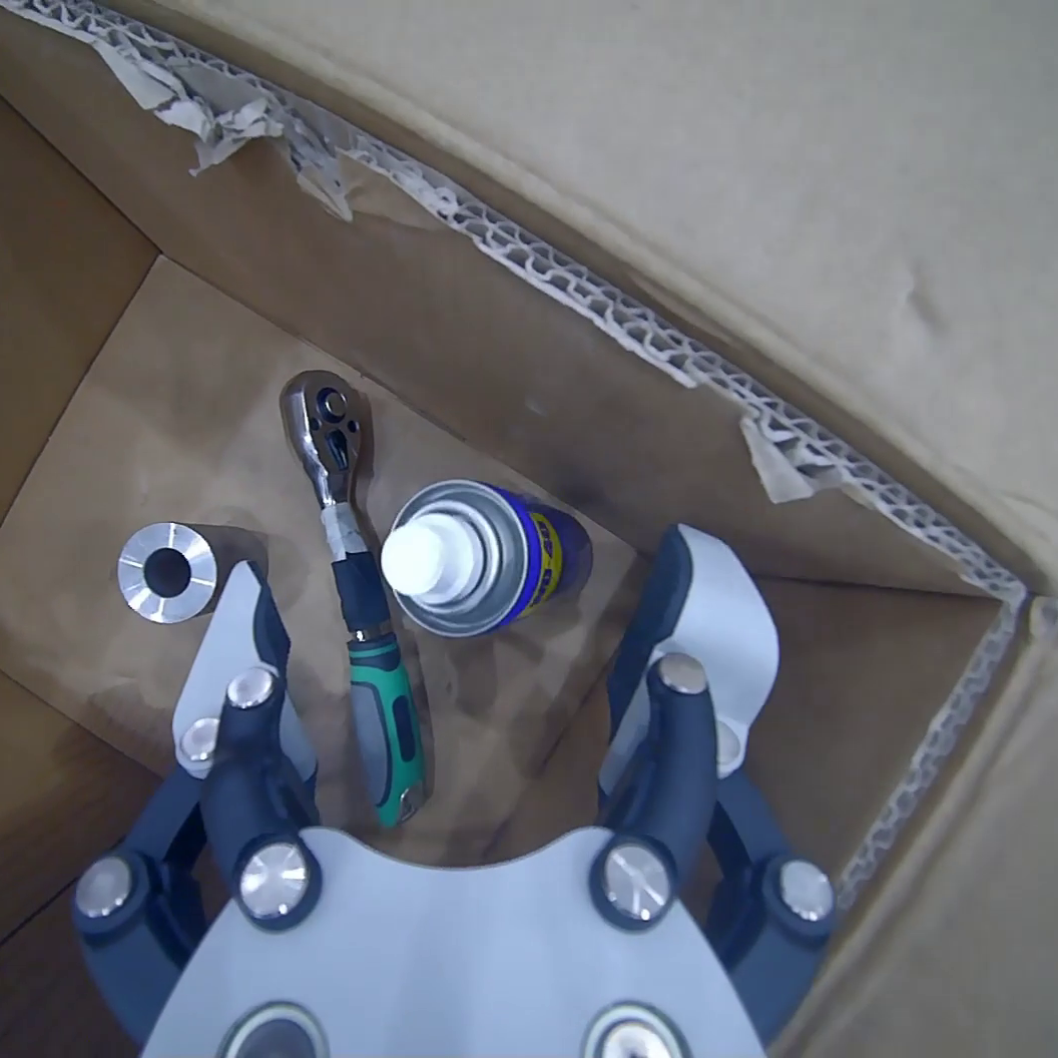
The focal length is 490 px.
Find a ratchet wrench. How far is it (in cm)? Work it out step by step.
Pixel: (353, 562)
Endpoints: (316, 370), (417, 810)
Size in the image = sqrt((417 - 316)^2 + (810 - 370)^2) = 451 px
True size: about 18.9 cm
Depth = focal length * true size / size in the image = 490 * 18.9 / 451 = 20.5 cm
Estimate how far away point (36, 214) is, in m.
0.158
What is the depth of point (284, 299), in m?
0.181
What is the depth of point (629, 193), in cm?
7.1
